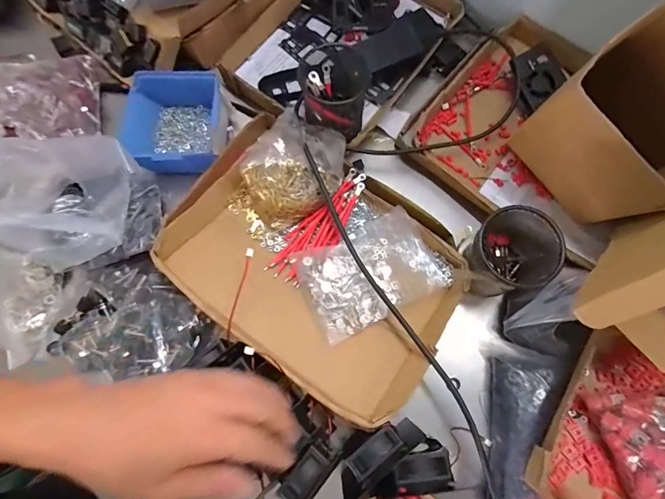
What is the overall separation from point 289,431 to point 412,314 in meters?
0.206

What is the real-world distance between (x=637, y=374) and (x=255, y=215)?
479 millimetres

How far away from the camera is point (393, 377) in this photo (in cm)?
41.2

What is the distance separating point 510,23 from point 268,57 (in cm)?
35.2

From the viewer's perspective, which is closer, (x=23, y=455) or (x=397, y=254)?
(x=23, y=455)

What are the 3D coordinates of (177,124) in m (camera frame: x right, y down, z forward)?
(-0.229, -0.184, 0.535)

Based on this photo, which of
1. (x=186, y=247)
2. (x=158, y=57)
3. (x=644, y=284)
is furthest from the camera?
(x=158, y=57)

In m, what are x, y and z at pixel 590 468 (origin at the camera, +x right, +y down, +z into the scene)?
(0.262, 0.222, 0.367)

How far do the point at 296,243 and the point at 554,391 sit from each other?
0.338 metres

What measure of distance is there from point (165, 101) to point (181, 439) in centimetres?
48.2

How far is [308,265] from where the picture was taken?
0.445 m

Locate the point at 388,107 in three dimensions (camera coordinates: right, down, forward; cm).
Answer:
(8.2, -20.8, 53.1)

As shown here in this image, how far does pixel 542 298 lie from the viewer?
0.405 metres

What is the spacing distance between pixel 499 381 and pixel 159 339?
0.395 meters

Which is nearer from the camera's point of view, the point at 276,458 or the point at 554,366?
the point at 276,458

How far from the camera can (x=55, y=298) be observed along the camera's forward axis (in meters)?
0.461

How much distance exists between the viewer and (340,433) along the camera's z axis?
1.399ft

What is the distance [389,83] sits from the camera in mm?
544

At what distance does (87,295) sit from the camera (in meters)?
0.463

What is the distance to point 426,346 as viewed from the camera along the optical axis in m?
0.407

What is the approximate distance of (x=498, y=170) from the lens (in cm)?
49.0

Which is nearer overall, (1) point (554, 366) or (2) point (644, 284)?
(2) point (644, 284)

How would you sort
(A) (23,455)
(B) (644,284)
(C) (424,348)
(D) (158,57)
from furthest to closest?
(D) (158,57) > (C) (424,348) > (B) (644,284) > (A) (23,455)
